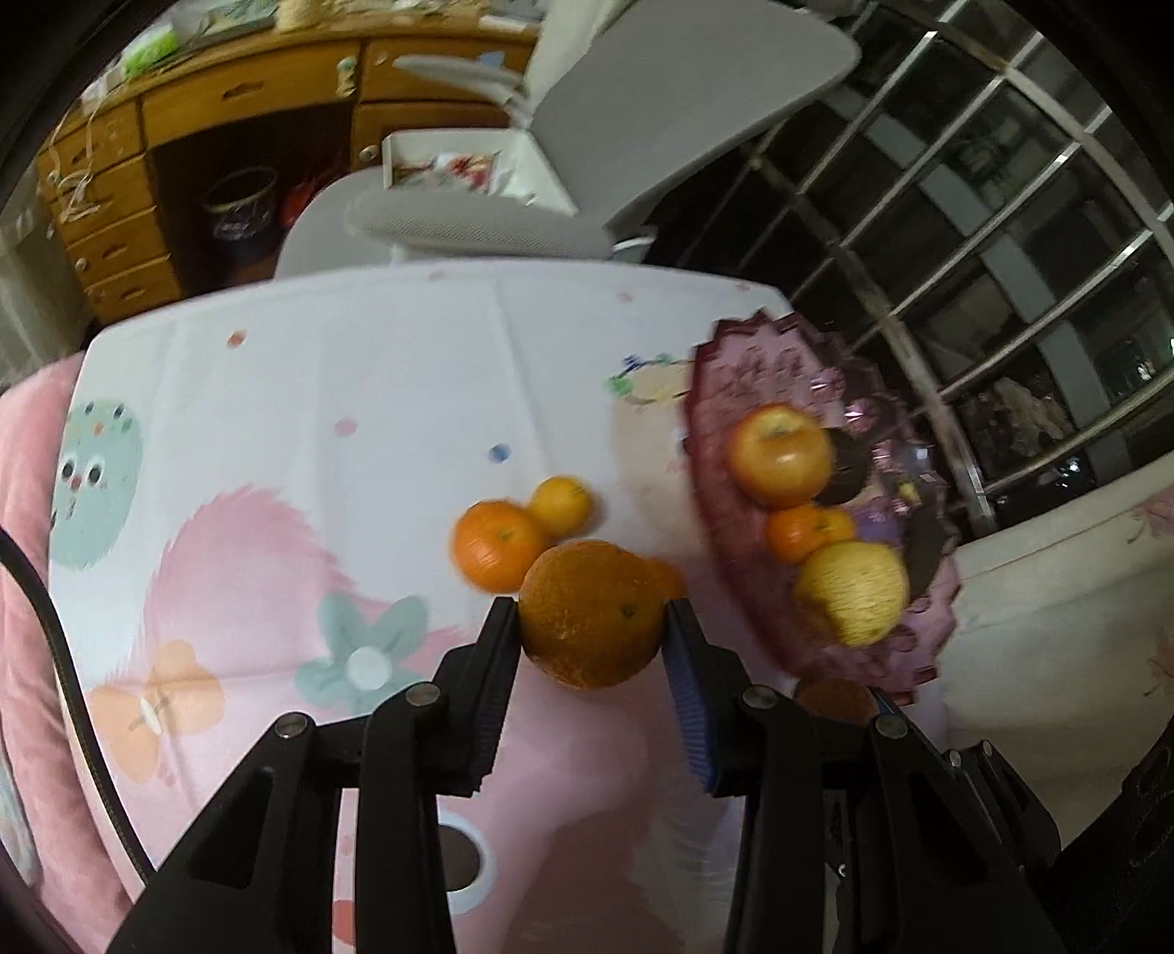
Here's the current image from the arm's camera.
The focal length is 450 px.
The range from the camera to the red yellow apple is 235 mm.
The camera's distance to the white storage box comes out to 612 mm.
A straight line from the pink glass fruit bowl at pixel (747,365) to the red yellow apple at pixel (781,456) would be 85 mm long.
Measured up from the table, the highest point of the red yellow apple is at 76 mm.
